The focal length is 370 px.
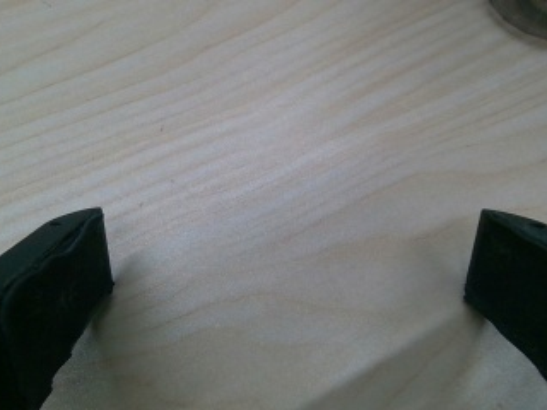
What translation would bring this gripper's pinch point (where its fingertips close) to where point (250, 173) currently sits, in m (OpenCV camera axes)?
(-0.011, -0.017, 0.002)

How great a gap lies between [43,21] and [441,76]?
0.505ft

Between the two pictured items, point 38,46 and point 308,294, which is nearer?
point 308,294

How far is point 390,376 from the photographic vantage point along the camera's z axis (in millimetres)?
93

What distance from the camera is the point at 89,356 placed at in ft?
0.30

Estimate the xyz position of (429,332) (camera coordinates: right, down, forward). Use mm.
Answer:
(41, 33, 99)

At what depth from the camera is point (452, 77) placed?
5.39 inches

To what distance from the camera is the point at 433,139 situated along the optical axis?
0.12m

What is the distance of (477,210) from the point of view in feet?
0.38

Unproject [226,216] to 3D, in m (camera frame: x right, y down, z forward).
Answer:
(-0.014, 0.003, 0.109)

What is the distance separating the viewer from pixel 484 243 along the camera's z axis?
81 mm

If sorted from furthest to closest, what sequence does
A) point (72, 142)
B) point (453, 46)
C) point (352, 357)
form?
point (453, 46) > point (72, 142) > point (352, 357)

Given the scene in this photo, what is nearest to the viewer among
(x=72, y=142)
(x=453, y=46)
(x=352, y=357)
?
(x=352, y=357)

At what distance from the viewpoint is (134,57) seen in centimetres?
13.5

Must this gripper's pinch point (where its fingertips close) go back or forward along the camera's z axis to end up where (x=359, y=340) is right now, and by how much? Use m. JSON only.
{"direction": "back", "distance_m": 0.017}

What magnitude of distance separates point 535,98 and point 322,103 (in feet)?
0.25

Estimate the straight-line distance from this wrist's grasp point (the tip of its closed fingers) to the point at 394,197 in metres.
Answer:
0.03

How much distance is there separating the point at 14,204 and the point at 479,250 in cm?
12.6

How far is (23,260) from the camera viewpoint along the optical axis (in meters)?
0.06

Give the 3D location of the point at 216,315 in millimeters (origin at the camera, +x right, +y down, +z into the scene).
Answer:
(-15, 29, 97)

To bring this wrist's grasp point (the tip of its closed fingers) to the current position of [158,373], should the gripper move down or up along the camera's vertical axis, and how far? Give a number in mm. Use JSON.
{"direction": "down", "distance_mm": 34}

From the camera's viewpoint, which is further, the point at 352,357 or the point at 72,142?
the point at 72,142

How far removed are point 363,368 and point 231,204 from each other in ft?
0.19

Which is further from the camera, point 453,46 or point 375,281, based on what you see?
point 453,46

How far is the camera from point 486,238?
8.0 centimetres

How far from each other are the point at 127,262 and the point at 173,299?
1.7 centimetres
